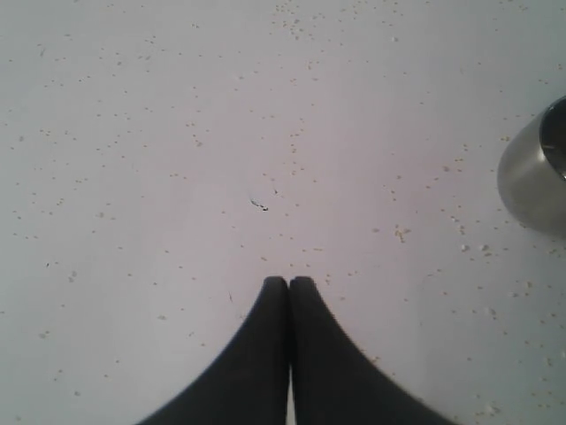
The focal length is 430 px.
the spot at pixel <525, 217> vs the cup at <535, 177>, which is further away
The spot at pixel <525, 217>
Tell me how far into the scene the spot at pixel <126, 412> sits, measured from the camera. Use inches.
11.6 inches
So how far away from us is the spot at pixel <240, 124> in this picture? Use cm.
36.8 centimetres
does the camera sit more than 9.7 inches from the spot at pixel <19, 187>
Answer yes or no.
Yes
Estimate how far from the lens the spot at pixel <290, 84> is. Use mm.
377 millimetres
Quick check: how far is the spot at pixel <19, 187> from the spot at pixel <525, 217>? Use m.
0.393 metres
